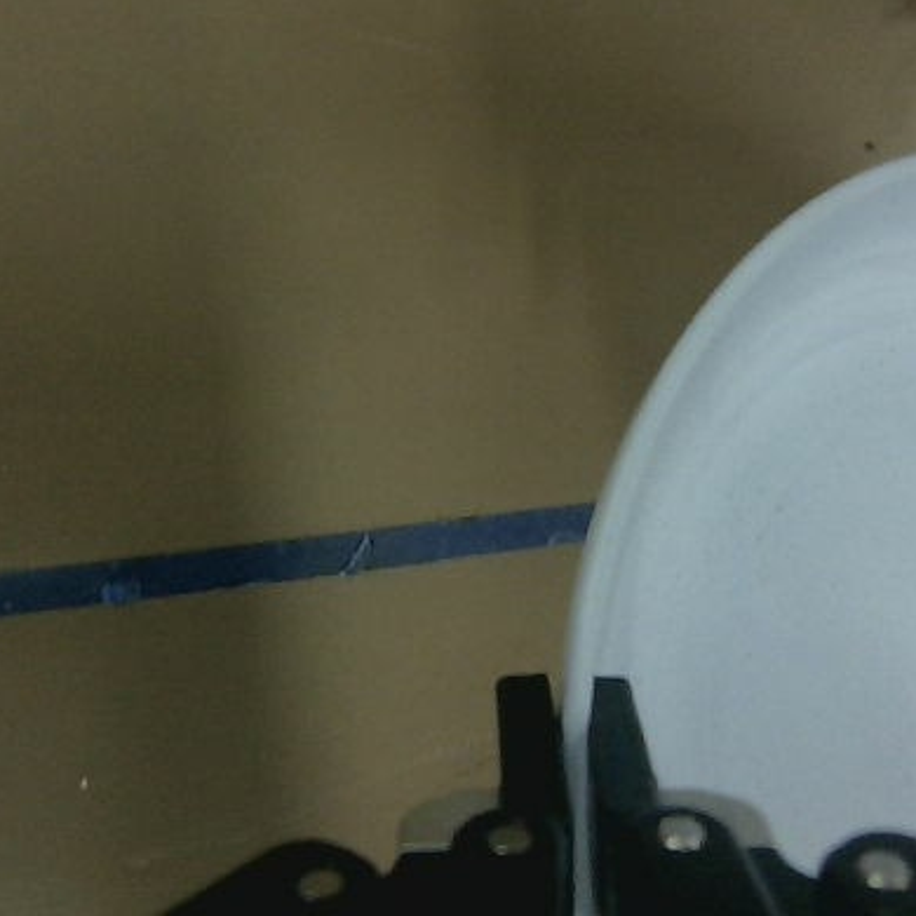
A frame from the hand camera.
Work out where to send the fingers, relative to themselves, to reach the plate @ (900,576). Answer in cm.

right 6.5 cm / up 1.2 cm / forward 4.3 cm

